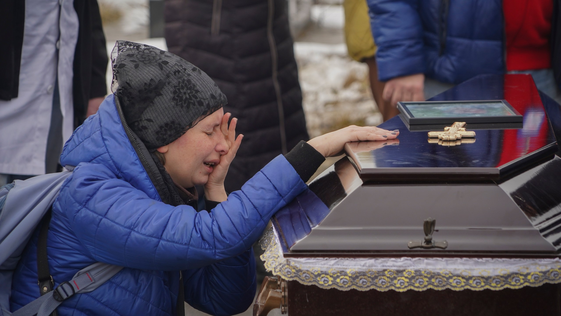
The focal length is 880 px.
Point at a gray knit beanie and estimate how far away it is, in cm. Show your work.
Position in the image: (160, 92)
Opposite edges: (111, 57), (199, 119)
Apparent span = sqrt((199 - 111)^2 + (119 - 57)^2) = 108 px
Physical span: about 24.1 cm
Depth = focal length * physical span / apparent span = 880 * 24.1 / 108 = 196.4 cm
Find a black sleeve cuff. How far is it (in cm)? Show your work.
Position in the image: (304, 159)
Opposite edges: (295, 145), (313, 175)
Apparent span = sqrt((313 - 295)^2 + (175 - 145)^2) = 35 px
Physical span: about 7.5 cm
Depth = focal length * physical span / apparent span = 880 * 7.5 / 35 = 188.6 cm
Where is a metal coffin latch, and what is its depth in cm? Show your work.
Position in the image: (428, 238)
Opposite edges: (412, 248), (436, 220)
Apparent span = sqrt((436 - 412)^2 + (248 - 220)^2) = 37 px
Physical span: about 7.0 cm
Depth = focal length * physical span / apparent span = 880 * 7.0 / 37 = 166.5 cm
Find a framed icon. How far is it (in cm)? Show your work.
Position in the image: (459, 112)
Opposite edges: (399, 110), (522, 116)
Apparent span = sqrt((522 - 399)^2 + (116 - 110)^2) = 123 px
Physical span: about 29.6 cm
Depth = focal length * physical span / apparent span = 880 * 29.6 / 123 = 211.8 cm
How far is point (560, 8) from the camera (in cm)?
263.9
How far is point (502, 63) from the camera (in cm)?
275.1
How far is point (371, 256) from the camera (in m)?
1.678
